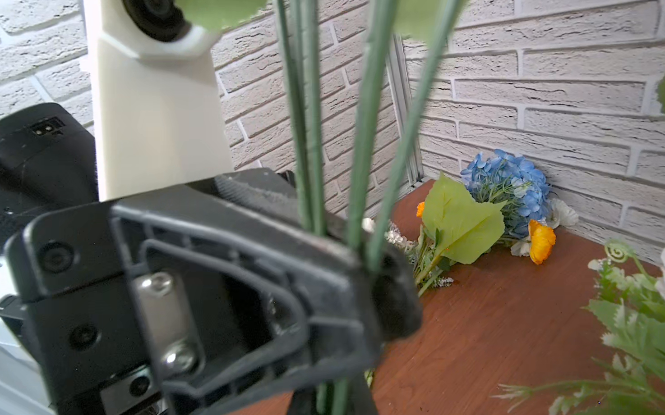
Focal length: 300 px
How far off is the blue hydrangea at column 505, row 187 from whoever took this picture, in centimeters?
58.2
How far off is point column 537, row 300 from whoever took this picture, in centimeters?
48.4
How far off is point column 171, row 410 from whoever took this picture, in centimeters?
8.1
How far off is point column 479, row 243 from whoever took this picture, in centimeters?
51.2
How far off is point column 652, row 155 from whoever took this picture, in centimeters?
43.6
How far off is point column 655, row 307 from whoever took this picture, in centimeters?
15.9
